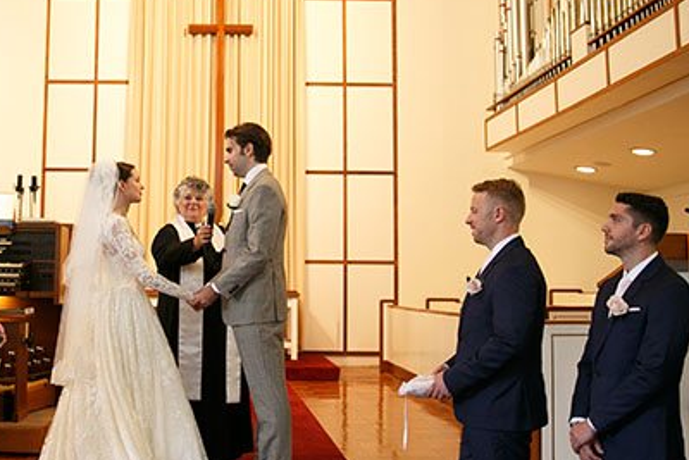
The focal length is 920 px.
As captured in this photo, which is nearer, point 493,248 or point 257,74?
point 493,248

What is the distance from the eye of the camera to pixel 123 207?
12.6 ft

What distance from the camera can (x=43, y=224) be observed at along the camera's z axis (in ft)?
19.9

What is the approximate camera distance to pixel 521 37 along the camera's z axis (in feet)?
28.7

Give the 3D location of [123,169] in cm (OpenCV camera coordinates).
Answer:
(-92, -25, 377)

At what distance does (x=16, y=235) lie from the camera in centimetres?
600

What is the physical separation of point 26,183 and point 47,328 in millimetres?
3935

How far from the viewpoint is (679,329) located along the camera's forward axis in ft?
9.32

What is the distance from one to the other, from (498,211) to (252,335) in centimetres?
122

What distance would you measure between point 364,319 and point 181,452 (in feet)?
20.5

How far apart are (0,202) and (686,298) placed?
16.3 ft

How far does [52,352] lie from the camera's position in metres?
5.86

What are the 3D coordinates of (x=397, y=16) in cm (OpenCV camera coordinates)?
(56, -235, 1027)

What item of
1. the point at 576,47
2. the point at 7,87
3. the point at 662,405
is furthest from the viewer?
the point at 7,87

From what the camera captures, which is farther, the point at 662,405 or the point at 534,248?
the point at 534,248

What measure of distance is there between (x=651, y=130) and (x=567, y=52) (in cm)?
89

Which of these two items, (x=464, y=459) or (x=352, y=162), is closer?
(x=464, y=459)

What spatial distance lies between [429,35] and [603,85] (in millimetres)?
3811

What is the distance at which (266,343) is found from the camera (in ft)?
12.8

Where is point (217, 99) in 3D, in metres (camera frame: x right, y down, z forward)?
(-1.34, -1.39, 9.67)

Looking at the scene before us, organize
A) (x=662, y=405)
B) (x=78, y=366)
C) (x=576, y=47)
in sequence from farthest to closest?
(x=576, y=47) → (x=78, y=366) → (x=662, y=405)

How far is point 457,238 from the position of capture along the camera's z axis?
10.2m

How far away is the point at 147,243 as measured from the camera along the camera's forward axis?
9.44 metres
